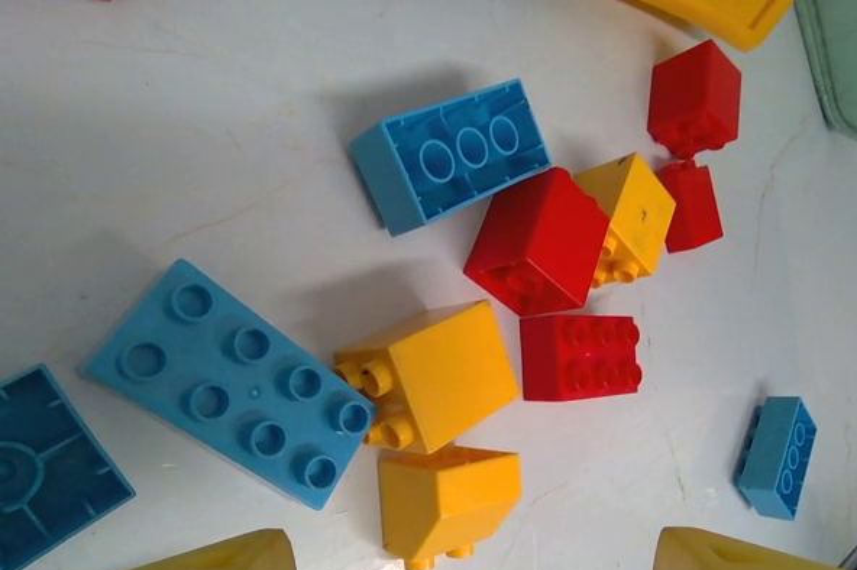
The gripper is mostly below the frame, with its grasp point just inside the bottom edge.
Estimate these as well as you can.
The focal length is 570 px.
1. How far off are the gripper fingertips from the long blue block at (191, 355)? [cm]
7.8 centimeters
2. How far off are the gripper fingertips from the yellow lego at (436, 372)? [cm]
6.8 centimeters
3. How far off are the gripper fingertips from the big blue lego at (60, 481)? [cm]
8.7 centimeters
